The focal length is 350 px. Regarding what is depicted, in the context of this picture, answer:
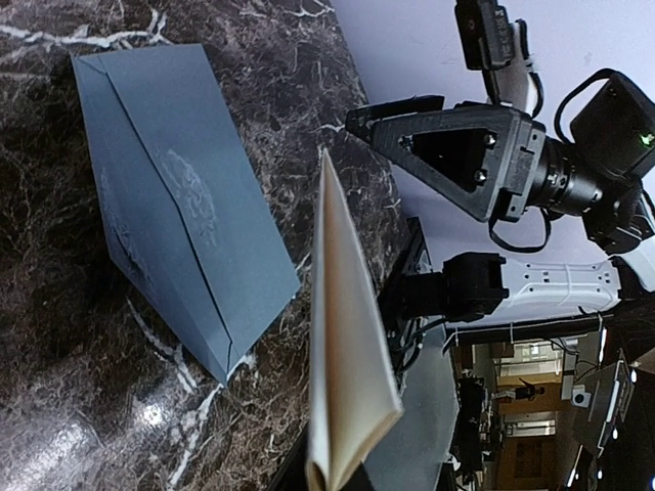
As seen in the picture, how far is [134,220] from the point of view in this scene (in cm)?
17.8

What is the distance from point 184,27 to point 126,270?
18.9 centimetres

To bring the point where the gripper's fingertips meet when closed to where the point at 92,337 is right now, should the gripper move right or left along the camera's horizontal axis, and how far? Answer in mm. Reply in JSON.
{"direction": "left", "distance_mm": 115}

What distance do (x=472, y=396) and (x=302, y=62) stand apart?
11.877 feet

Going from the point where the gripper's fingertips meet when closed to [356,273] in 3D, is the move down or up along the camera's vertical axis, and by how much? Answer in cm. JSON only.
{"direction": "up", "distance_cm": 4.7}

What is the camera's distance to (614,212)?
213 mm

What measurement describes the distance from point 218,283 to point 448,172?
0.16m

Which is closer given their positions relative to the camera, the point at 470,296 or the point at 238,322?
the point at 238,322

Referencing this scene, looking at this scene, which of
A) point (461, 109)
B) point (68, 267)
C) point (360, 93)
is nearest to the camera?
point (68, 267)

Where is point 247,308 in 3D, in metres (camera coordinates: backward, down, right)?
(-0.245, 0.044, -0.051)

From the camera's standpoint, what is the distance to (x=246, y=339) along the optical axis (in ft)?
0.78

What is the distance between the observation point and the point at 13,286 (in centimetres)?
11.5

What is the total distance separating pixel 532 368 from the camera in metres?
4.26

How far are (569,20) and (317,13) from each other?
0.42m

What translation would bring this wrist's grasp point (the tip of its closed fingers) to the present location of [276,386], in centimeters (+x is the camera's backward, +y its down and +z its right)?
(-16.6, 5.4, -3.5)

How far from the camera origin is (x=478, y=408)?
300.1 centimetres

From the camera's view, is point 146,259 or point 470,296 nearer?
point 146,259

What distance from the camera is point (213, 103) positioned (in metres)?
0.24

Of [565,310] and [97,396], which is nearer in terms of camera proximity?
[97,396]

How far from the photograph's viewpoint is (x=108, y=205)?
6.39 inches

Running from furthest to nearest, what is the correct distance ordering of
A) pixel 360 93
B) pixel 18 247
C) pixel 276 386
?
pixel 360 93 → pixel 276 386 → pixel 18 247

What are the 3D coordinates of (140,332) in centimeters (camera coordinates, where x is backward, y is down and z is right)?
(-17.1, 4.7, -9.7)

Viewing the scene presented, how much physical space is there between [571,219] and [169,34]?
69.1 cm

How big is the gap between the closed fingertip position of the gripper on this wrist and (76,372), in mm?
127

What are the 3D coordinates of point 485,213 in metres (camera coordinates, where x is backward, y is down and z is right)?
(-0.183, -0.019, 0.094)

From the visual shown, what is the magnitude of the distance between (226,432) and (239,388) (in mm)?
33

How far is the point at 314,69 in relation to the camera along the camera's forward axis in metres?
0.39
